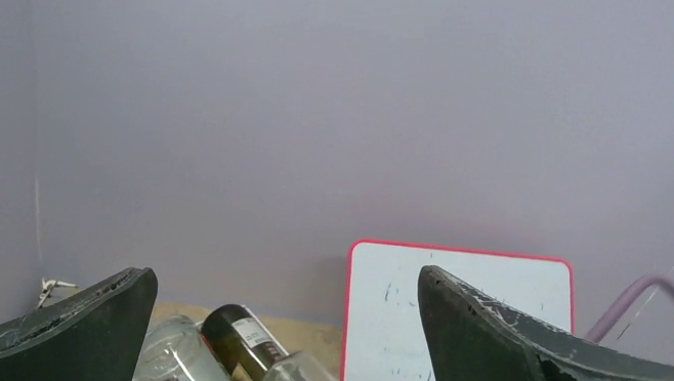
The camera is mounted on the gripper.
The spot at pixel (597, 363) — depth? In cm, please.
Roughly 7.0 cm.
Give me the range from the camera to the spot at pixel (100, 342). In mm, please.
Roughly 103 mm.
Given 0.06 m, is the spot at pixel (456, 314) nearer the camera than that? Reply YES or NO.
NO.
